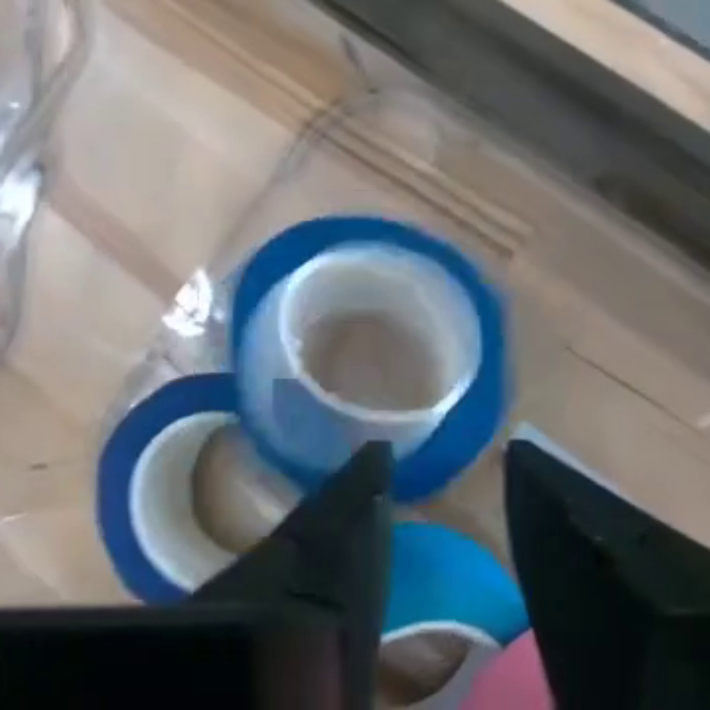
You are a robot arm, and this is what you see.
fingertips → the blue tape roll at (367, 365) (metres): 0.065
